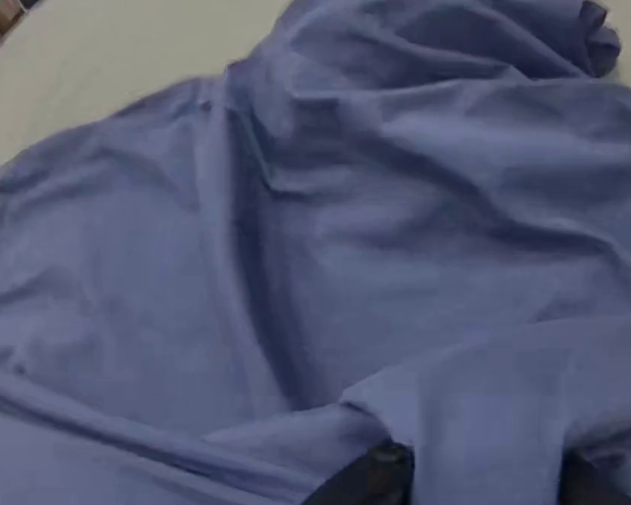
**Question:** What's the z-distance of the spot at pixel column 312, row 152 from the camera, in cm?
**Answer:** Roughly 15 centimeters.

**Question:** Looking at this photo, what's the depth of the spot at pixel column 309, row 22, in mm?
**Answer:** Roughly 180 millimeters.

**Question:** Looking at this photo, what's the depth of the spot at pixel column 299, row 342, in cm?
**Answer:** Roughly 13 centimeters.

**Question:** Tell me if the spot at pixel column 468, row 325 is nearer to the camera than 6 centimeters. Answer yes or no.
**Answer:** No.

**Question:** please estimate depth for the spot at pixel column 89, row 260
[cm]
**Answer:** Roughly 24 centimeters.

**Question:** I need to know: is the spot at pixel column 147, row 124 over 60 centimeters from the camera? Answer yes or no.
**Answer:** No.

